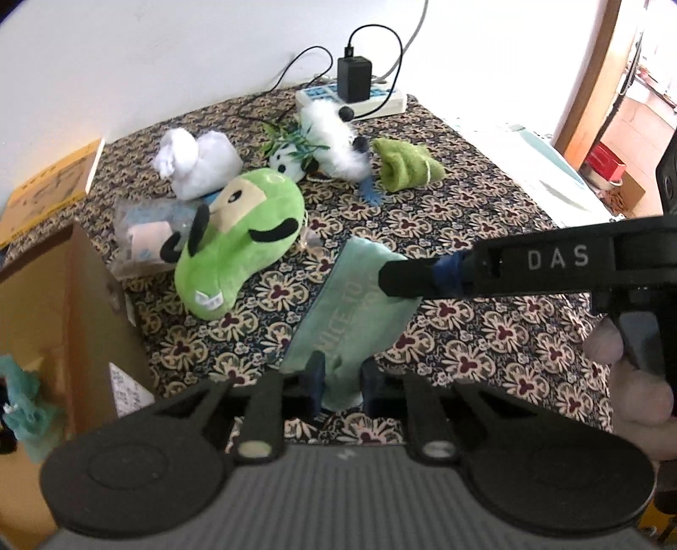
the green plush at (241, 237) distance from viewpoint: 21.8 centimeters.
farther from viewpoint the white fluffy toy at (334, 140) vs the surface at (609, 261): The white fluffy toy at (334, 140).
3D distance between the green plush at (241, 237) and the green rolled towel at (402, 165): 19.1 centimeters.
